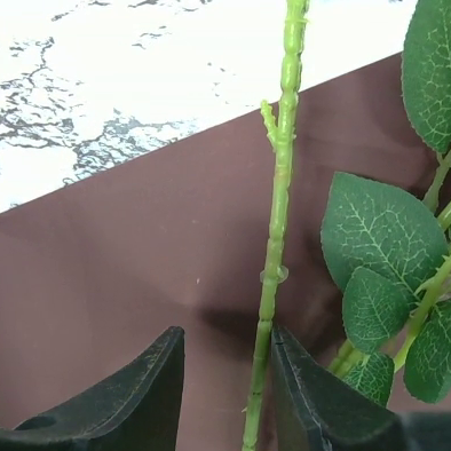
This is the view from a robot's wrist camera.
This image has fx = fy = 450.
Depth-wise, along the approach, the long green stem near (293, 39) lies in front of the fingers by 0.056 m.
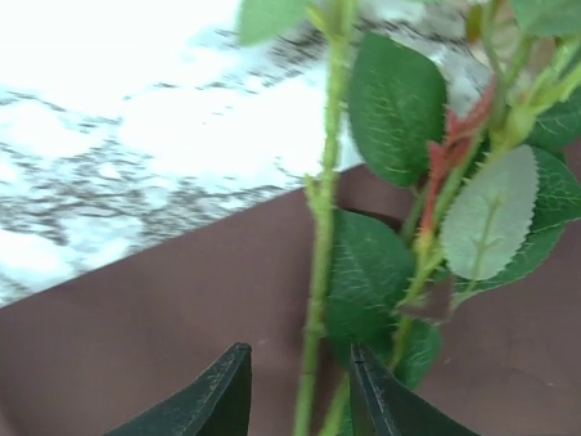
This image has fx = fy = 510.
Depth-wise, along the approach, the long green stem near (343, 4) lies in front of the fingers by 0.081 m.
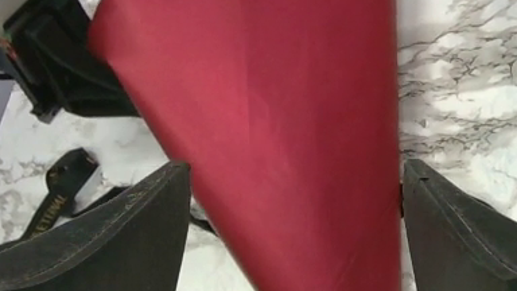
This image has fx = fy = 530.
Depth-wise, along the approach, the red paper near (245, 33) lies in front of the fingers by 0.190 m.
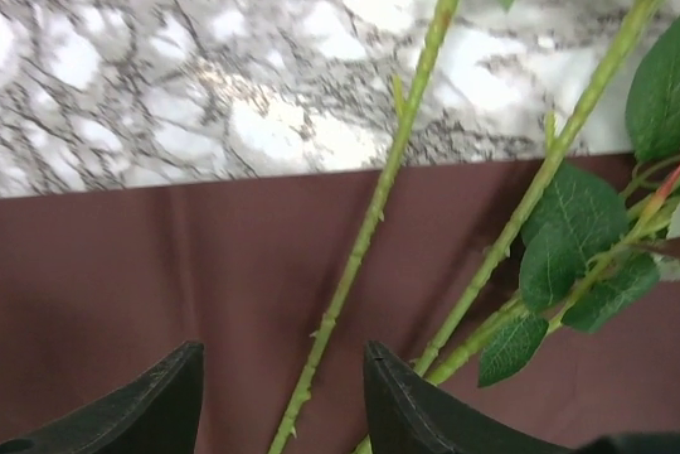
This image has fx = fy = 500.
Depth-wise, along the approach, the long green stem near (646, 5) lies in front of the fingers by 0.085 m.
